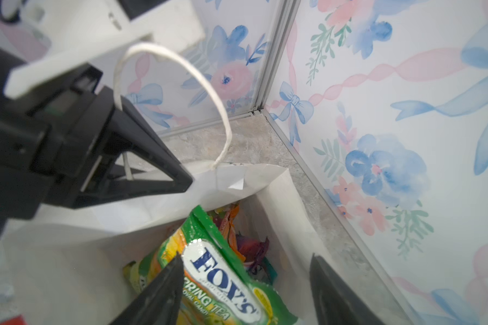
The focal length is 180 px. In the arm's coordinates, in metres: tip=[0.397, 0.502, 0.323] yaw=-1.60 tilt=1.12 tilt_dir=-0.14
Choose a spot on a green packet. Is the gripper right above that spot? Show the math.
Green packet: pixel (224, 298)
Where the gripper would land: (223, 283)
Gap right in the image ≈ 0.002 m
Gap up in the image ≈ -0.010 m
Image right, in the arm's axes = (cos(yaw), sin(yaw)) = (cos(-1.60), sin(-1.60)) = (-0.029, -1.000)
Image up, in the arm's axes = (-sin(yaw), cos(yaw)) = (1.000, -0.029)
Move = gap right × image right + gap up × image up = 0.002 × (-0.029, -1.000) + (-0.010) × (1.000, -0.029) = (-0.010, -0.002) m
New position = tip + move = (0.397, 0.502) + (-0.010, -0.002) = (0.387, 0.500) m
Distance to move = √((-0.010)² + (-0.002)²) = 0.010 m
Lined up (within 0.02 m)? 0.010 < 0.02, so yes
